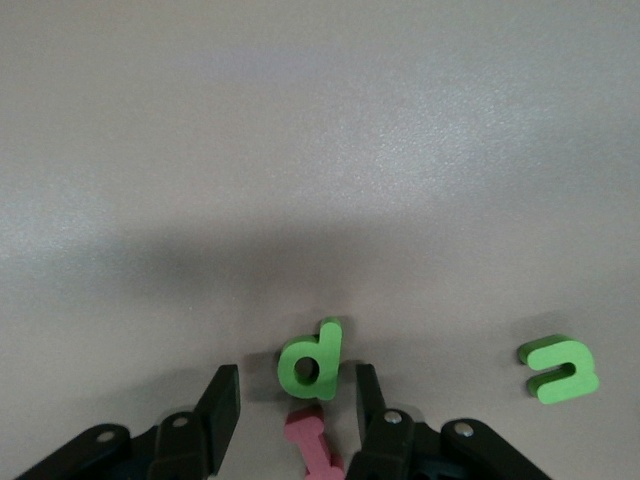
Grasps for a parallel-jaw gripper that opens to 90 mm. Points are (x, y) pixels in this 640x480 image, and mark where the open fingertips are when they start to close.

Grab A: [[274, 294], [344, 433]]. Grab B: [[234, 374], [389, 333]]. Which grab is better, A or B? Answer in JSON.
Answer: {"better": "B", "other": "blocked"}

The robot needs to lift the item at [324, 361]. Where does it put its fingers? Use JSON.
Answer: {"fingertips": [[232, 345], [387, 384]]}

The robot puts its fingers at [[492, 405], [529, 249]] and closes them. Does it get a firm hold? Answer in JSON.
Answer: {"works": false, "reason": "slips"}

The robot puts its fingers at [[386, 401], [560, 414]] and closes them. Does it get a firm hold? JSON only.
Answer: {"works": false, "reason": "slips"}

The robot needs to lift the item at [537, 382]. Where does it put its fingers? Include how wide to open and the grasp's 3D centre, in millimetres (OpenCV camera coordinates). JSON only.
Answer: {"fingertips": [[497, 380], [612, 349]], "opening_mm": 47, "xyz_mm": [94, 50, 155]}

